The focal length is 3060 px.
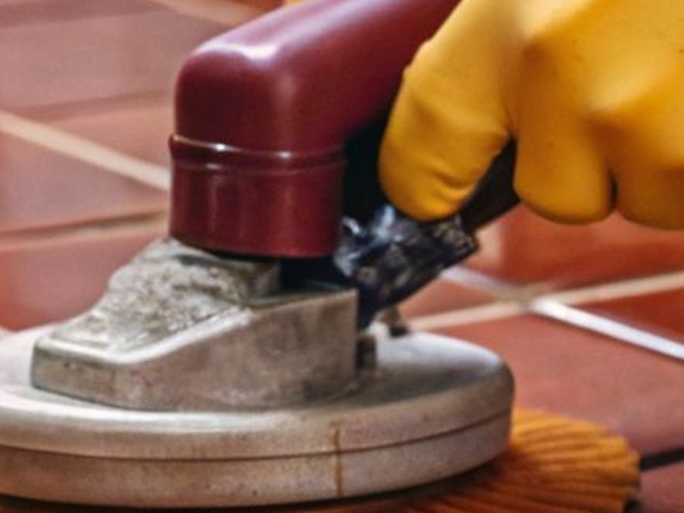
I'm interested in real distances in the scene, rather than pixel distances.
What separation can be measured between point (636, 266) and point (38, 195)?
49 centimetres

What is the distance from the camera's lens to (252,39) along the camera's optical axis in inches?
58.4

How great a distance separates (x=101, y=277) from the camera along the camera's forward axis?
2.13 m

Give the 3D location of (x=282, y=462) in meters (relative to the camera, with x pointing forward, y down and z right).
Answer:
(1.52, 0.10, -0.03)

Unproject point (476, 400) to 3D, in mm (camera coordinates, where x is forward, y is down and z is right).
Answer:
(1583, 74, 69)

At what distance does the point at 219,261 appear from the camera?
1524 millimetres

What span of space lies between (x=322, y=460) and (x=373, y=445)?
0.03 m

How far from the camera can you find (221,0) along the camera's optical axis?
3.14m

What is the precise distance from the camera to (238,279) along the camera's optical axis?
152 centimetres

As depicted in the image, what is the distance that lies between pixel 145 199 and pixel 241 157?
34.7 inches

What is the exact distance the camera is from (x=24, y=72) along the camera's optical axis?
2.78 m

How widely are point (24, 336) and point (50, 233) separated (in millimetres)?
591

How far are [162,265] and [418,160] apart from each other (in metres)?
0.14

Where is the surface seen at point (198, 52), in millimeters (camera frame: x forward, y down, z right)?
(1505, -100, -71)

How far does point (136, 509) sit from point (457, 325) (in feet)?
1.70

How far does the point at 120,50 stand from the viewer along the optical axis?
289 cm

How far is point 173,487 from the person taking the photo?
1516mm

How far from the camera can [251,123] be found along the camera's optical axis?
1466 mm
